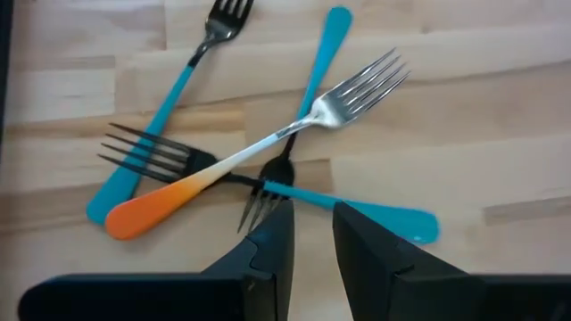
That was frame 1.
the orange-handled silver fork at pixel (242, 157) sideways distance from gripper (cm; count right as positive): -4
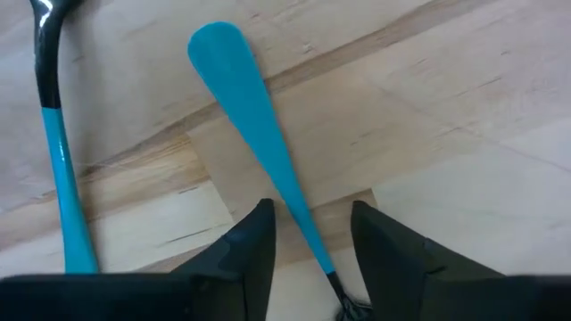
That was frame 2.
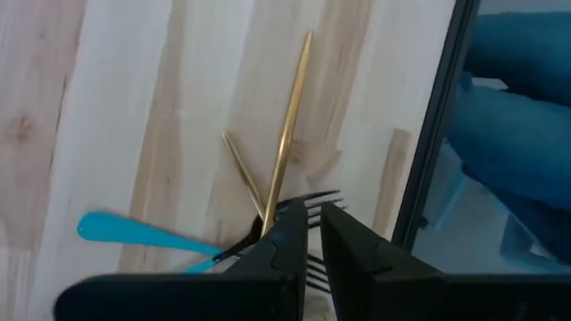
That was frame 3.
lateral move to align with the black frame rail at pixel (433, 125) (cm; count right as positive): 10
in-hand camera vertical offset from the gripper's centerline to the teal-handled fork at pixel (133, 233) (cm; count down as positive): 5
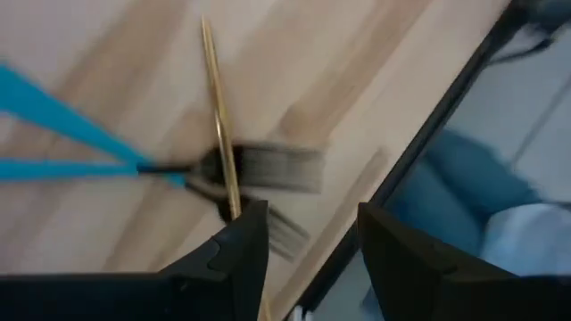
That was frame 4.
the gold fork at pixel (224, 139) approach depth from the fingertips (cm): 5
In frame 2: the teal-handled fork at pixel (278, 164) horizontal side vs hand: left
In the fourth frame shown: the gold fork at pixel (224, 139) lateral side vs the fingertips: left
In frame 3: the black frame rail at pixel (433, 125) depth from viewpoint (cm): 22
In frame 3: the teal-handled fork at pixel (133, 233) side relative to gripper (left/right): left
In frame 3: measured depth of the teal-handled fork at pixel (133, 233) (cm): 18
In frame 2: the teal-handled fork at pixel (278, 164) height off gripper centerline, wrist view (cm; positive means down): -3
